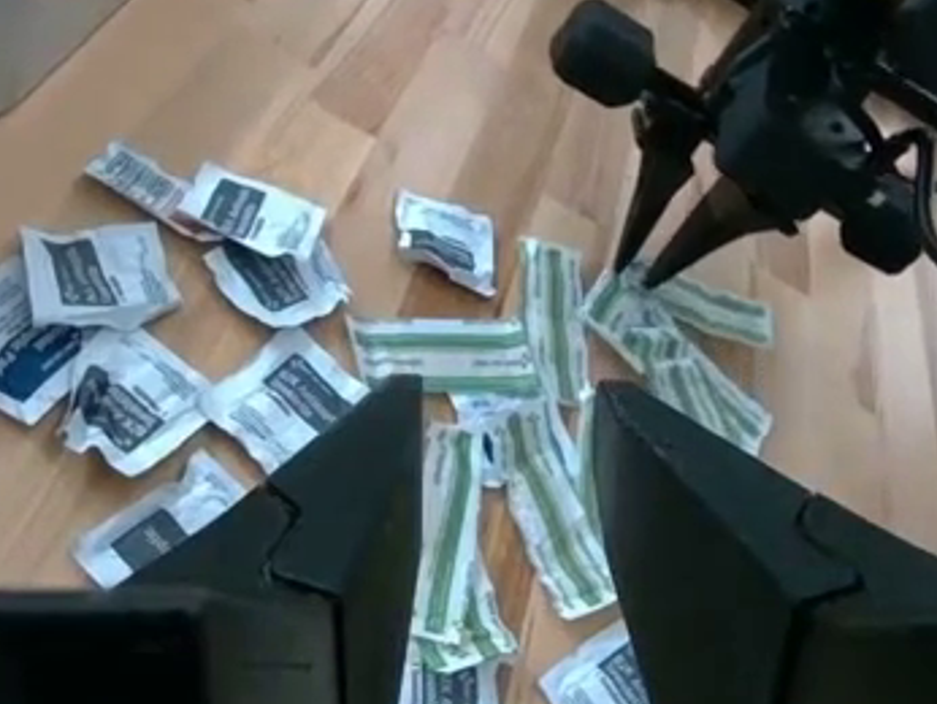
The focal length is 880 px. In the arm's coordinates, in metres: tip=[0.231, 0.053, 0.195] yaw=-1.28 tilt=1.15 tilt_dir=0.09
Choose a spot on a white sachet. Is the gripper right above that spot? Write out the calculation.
White sachet: at (136, 418)
Where the gripper would land: below the image
Gap right in the image: about -0.043 m
Gap up in the image: about 0.106 m
Image right, in the arm's axes = (cos(yaw), sin(yaw)) = (cos(-1.28), sin(-1.28)) = (0.287, -0.958)
Image up, in the arm's axes = (-sin(yaw), cos(yaw)) = (0.958, 0.287)
Move = gap right * image right + gap up * image up = -0.043 * (0.287, -0.958) + 0.106 * (0.958, 0.287) = (0.089, 0.072) m
Goal = tip + move = (0.231, 0.053) + (0.089, 0.072) = (0.320, 0.125) m
Length of the move = sqrt(0.089^2 + 0.072^2) = 0.114 m
Lined up (within 0.02 m)? 0.114 >= 0.02, so no
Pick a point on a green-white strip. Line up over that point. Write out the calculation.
Green-white strip: at (551, 272)
Where the gripper would land: below the image
Gap right in the image: about 0.126 m
Gap up in the image: about 0.238 m
Image right, in the arm's axes = (cos(yaw), sin(yaw)) = (cos(-1.28), sin(-1.28)) = (0.287, -0.958)
Image up, in the arm's axes = (-sin(yaw), cos(yaw)) = (0.958, 0.287)
Move = gap right * image right + gap up * image up = 0.126 * (0.287, -0.958) + 0.238 * (0.958, 0.287) = (0.264, -0.052) m
Goal = tip + move = (0.231, 0.053) + (0.264, -0.052) = (0.495, 0.001) m
Length of the move = sqrt(0.264^2 + (-0.052)^2) = 0.269 m
Lined up before the move (within 0.02 m)? 0.269 >= 0.02, so no
